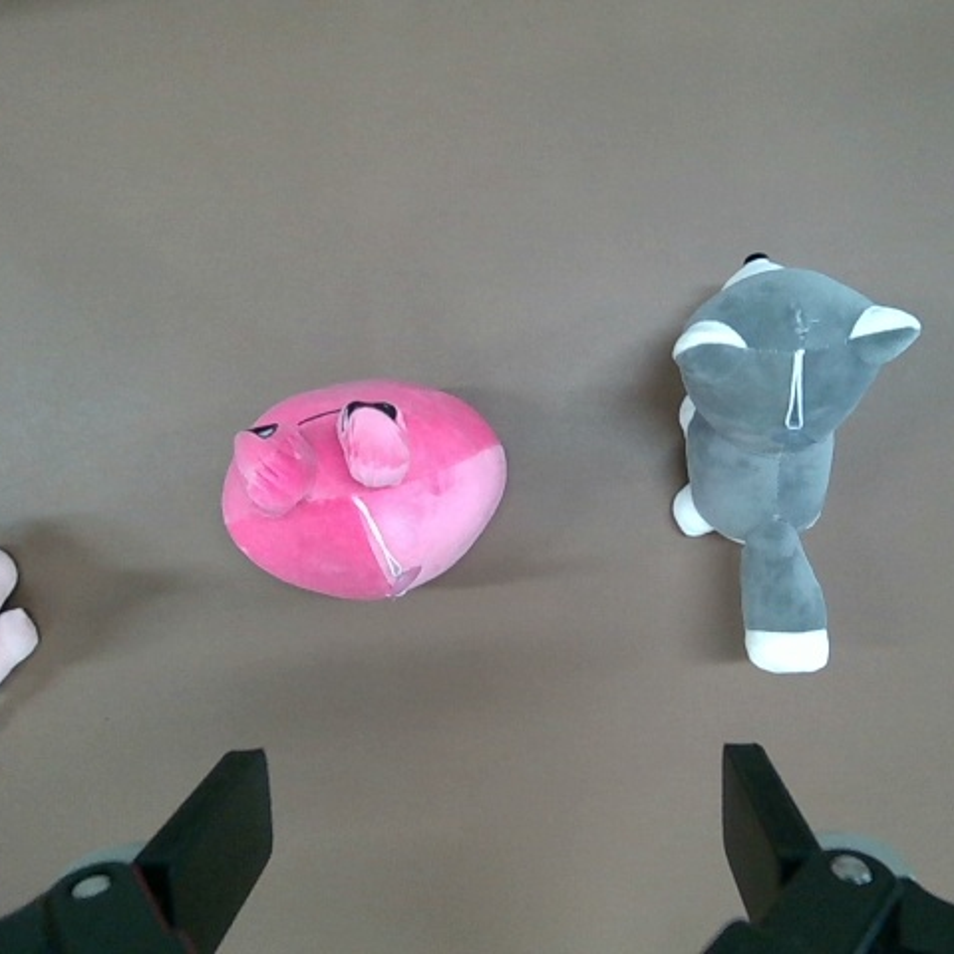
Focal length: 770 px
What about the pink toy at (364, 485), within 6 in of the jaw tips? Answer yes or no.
no
